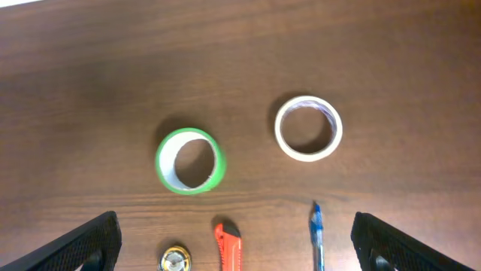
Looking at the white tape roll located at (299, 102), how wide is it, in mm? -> 93 mm
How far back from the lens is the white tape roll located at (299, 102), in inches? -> 14.0 in
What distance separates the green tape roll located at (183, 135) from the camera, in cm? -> 34.6 cm
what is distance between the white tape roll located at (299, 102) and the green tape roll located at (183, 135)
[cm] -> 17.5 cm
